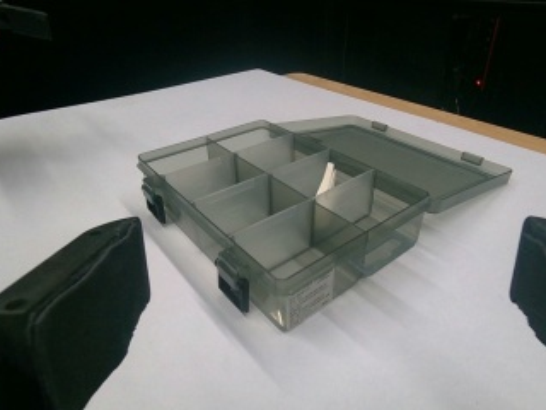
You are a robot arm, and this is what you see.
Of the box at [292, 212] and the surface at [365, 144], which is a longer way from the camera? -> surface at [365, 144]
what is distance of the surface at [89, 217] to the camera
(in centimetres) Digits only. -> 31.4
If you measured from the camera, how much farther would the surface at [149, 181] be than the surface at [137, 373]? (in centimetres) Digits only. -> 10.0
